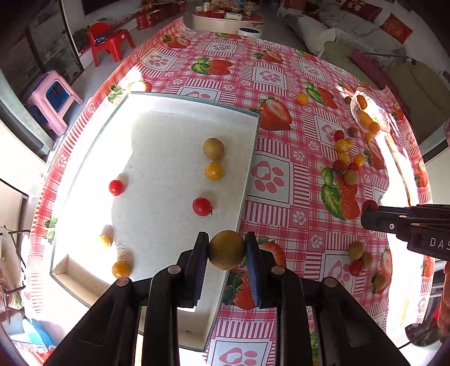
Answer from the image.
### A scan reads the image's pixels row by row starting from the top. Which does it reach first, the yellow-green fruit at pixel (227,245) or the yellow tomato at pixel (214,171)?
the yellow tomato

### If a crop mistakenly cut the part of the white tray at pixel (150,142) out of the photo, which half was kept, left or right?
right

